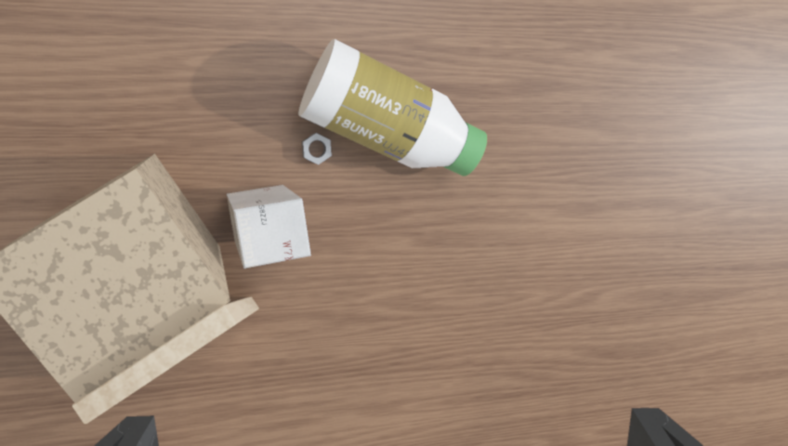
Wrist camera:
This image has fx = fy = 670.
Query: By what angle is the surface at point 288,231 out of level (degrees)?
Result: 0
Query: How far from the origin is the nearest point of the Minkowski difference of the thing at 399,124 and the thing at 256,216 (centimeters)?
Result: 4
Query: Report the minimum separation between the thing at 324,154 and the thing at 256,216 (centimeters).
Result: 2
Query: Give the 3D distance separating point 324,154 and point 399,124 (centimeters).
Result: 5
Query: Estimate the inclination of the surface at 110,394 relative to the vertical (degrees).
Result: 74
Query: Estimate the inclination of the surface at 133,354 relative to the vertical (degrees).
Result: 90
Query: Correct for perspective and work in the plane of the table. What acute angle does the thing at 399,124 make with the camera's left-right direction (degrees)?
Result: 25
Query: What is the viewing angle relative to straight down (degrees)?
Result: 18
